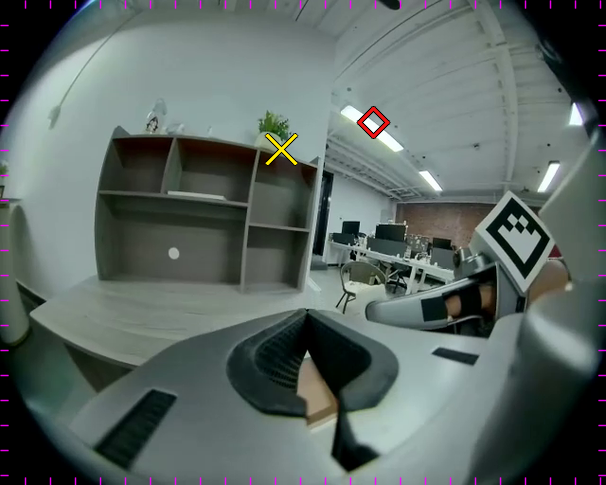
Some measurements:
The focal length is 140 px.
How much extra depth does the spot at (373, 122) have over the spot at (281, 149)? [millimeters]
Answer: 757
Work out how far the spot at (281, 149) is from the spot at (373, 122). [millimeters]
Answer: 1604
